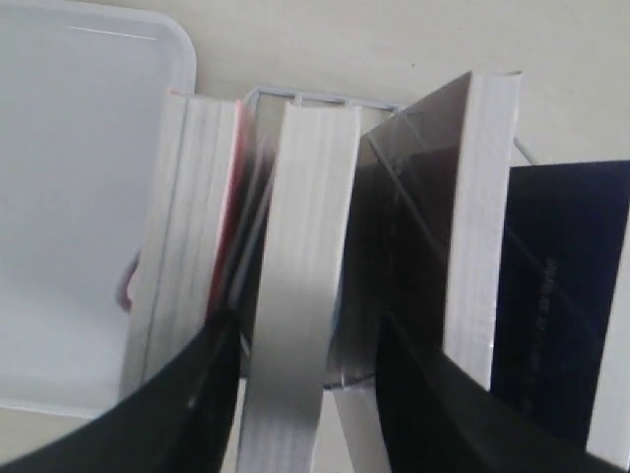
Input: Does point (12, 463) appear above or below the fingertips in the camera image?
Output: below
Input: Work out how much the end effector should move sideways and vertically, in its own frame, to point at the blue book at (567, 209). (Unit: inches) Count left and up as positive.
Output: -2.7, 1.1
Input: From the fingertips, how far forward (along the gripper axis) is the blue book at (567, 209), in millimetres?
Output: 22
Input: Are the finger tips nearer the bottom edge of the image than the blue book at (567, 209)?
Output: yes
